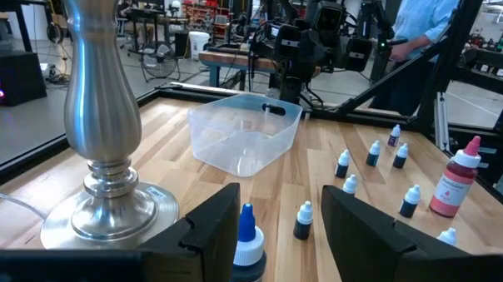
From the camera's view, which side of the bottle at pixel (x=456, y=180), left or right, is farther from the gripper?
=> right
If the bottle at pixel (x=456, y=180) is towed to the right on screen, is it being pulled toward the white cap at pixel (x=305, y=215)?
=> no
